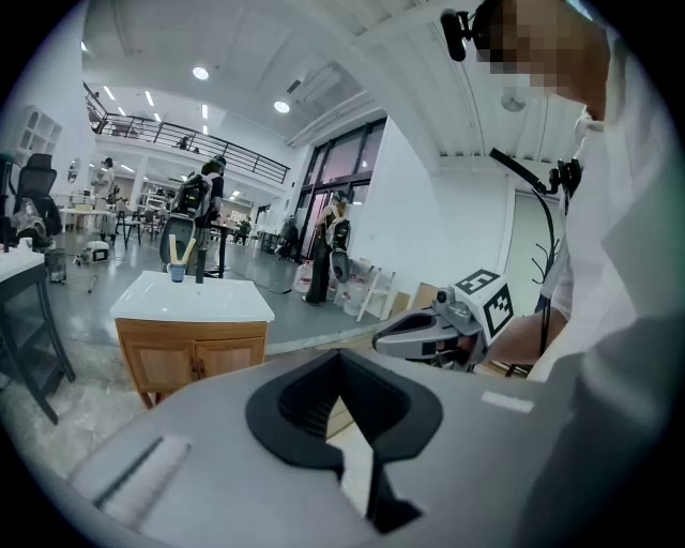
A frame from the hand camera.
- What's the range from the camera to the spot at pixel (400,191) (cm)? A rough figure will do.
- 249 centimeters
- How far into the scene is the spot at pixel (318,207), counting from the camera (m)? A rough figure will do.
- 4.77 meters
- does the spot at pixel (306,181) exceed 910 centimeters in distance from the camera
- no
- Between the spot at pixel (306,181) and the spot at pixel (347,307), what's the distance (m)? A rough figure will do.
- 5.14 meters
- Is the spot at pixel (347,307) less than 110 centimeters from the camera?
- no
